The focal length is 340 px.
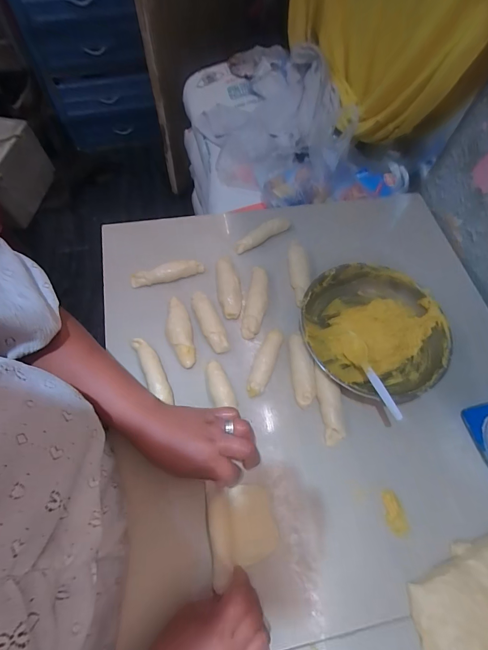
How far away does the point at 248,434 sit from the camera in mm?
369

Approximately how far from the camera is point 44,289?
36.5cm

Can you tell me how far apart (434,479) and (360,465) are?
0.104 meters

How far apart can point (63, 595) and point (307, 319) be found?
0.401m

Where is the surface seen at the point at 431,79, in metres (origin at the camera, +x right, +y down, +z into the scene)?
(0.278, -0.364, 0.516)

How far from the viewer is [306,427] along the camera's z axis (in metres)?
0.442

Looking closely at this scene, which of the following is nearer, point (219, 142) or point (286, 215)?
point (286, 215)

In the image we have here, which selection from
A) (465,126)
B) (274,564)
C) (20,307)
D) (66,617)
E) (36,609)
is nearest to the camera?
(36,609)

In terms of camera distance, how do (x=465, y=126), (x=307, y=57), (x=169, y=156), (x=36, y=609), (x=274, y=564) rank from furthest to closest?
(x=169, y=156) → (x=307, y=57) → (x=465, y=126) → (x=274, y=564) → (x=36, y=609)

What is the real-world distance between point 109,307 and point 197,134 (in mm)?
606

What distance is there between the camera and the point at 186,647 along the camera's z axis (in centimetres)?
28.7

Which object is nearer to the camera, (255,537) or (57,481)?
(57,481)

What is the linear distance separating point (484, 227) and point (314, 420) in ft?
1.350

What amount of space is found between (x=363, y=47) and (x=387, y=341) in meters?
0.620

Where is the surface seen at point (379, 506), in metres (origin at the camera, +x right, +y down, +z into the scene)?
(0.160, 0.216, 0.404)

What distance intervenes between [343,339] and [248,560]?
11.85 inches

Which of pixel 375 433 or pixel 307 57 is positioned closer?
pixel 375 433

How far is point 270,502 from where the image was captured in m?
0.401

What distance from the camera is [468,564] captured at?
373 millimetres

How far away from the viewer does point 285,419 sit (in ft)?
1.472

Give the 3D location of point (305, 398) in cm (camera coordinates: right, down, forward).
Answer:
(8.1, 9.8, 45.4)

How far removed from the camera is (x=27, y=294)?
13.02 inches

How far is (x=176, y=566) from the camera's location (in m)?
0.375
